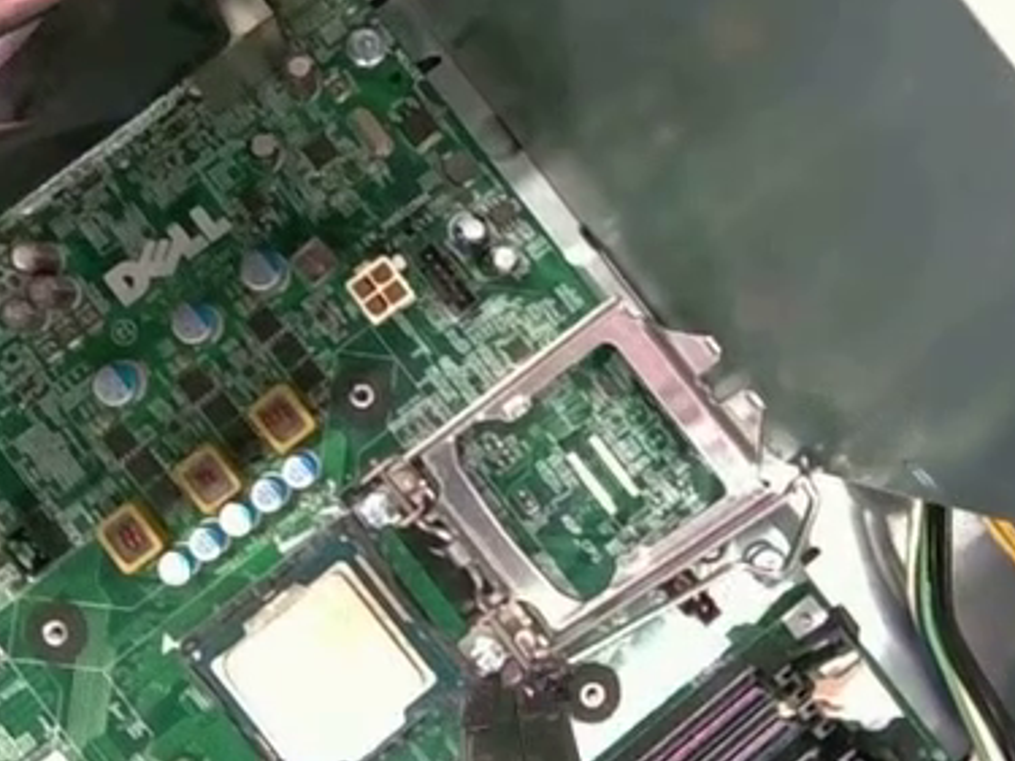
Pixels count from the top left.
Pulling the cpu to centre it in the picture: is the leading edge its right or left side?
Answer: Right.
If the cpu were dragged vertically to the bottom of the photo, would the bottom-left quarter contain it?
Answer: Yes.
